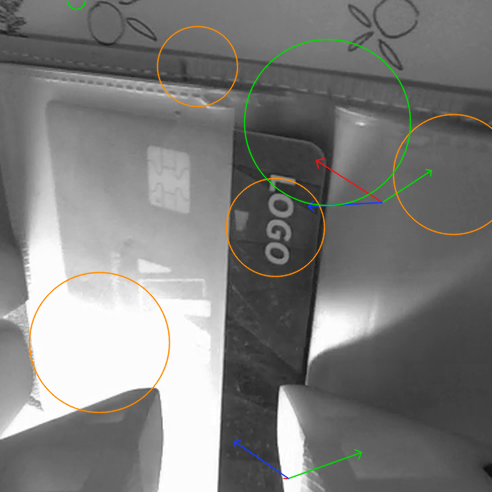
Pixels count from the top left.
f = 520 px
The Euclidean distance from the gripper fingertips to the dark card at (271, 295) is 2.4 cm.
